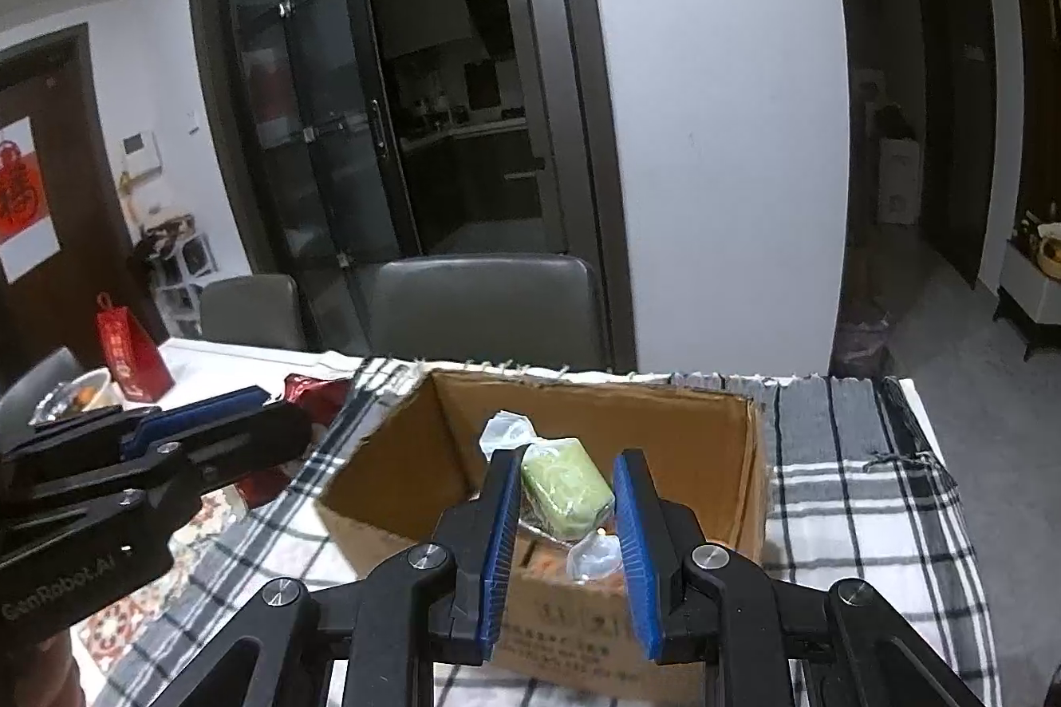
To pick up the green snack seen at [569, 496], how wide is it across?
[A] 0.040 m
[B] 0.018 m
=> [B] 0.018 m
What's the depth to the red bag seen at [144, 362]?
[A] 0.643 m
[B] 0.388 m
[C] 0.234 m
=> [A] 0.643 m
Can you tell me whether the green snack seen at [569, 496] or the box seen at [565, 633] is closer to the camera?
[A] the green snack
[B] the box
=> [A] the green snack
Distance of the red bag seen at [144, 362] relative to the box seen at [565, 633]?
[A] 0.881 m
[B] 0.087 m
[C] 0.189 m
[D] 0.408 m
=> [A] 0.881 m
